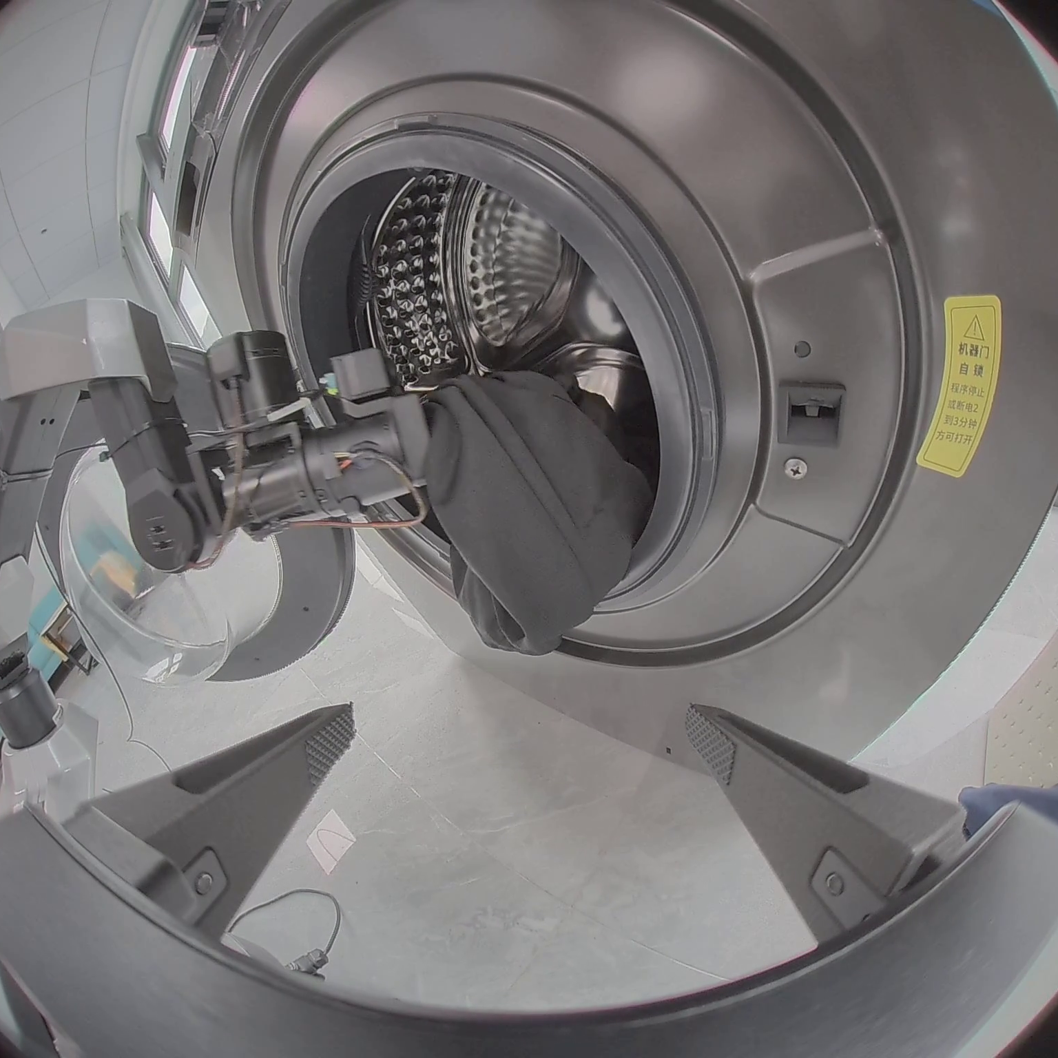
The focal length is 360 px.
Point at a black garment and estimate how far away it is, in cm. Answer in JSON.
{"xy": [531, 510], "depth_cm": 16.9}
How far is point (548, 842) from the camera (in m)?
0.362
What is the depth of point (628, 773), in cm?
39.9
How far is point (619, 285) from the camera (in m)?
0.100
